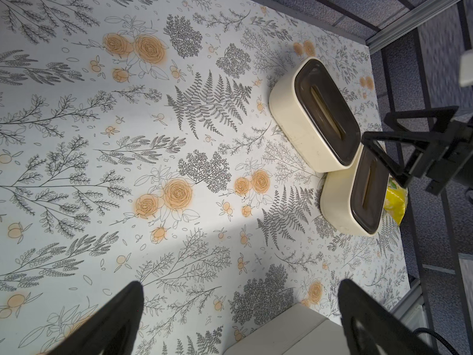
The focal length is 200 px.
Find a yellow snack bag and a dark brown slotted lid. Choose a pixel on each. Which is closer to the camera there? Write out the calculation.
Yellow snack bag: pixel (397, 194), depth ≈ 51.1 cm
Dark brown slotted lid: pixel (319, 95), depth ≈ 36.3 cm
Depths: 36.3 < 51.1
Closer to the camera: dark brown slotted lid
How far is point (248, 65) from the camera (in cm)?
37.3
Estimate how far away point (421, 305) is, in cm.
61.8
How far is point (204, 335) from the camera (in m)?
0.279
